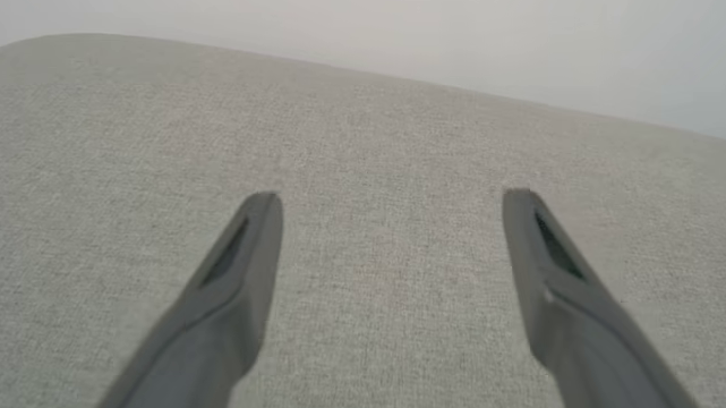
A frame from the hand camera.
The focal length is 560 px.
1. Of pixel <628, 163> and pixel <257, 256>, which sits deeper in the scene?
pixel <628, 163>
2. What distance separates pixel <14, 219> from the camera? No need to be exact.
12 inches
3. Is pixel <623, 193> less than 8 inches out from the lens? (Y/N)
N
